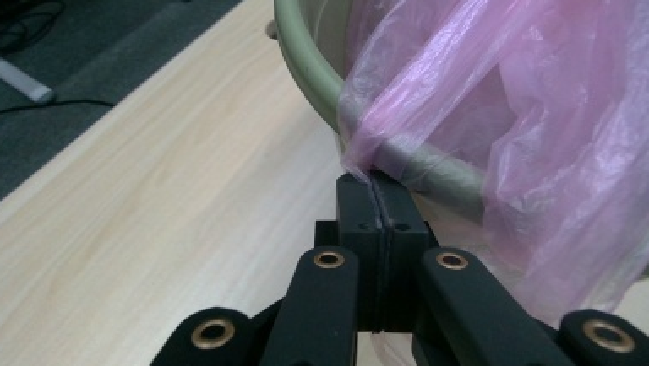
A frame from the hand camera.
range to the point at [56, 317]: 279 millimeters.
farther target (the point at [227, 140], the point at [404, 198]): The point at [227, 140].
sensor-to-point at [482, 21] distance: 108 millimeters.
